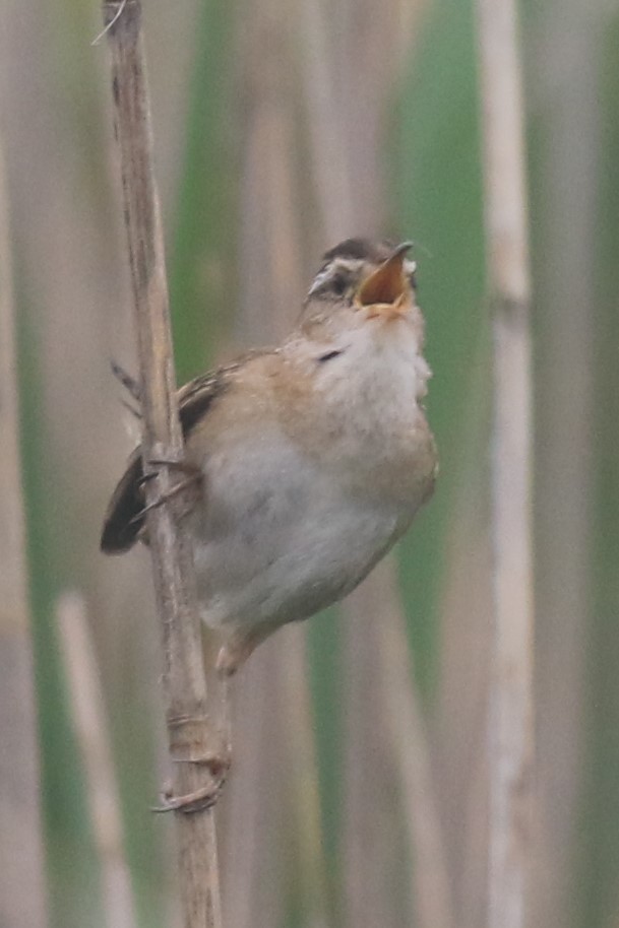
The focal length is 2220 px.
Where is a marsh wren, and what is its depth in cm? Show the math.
Position in the image: (302, 452)
Edges: (220, 668), (409, 245)
Size in pixels = √((409 - 220)² + (668 - 245)²) = 463 px
Actual size ≈ 9.8 cm
Distance from the camera = focal length × actual size / size in pixels = 2220 × 9.8 / 463 = 47.0 cm
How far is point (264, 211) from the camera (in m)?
0.508
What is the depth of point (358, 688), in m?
0.509
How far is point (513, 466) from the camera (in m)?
0.478
